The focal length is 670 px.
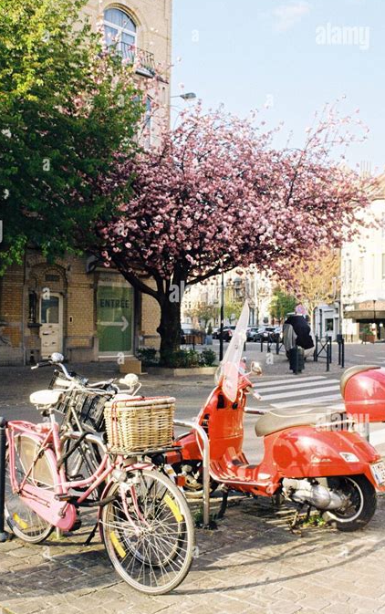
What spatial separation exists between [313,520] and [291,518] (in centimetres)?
20

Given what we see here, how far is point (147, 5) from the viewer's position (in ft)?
87.7

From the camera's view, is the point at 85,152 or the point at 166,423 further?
the point at 85,152

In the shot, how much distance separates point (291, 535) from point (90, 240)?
13.2 metres

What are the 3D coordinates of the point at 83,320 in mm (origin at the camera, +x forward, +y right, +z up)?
(24564, -3992, -502)

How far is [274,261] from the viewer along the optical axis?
814 inches

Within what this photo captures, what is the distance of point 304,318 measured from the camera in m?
25.0

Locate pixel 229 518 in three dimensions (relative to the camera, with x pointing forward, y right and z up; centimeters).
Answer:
(560, 31, -178)

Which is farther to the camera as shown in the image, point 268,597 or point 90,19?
point 90,19

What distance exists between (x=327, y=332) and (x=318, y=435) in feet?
94.6

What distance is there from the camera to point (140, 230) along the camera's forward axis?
1897cm

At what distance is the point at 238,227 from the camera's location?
19.1 m

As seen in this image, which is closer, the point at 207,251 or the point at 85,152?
the point at 85,152

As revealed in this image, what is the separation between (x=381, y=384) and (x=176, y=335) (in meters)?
15.8

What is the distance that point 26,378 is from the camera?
18231 millimetres

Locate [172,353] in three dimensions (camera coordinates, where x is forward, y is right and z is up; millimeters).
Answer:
(20437, -598, -1420)

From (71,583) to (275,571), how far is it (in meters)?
1.32

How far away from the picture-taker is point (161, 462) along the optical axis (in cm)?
440

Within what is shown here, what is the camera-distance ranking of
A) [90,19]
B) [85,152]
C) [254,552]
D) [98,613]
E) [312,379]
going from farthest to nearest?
[90,19]
[312,379]
[85,152]
[254,552]
[98,613]

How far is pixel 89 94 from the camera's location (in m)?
16.8

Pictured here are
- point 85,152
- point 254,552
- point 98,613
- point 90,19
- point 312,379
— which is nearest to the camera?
point 98,613

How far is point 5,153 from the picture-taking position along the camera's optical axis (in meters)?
13.3

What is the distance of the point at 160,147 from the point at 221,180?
230cm
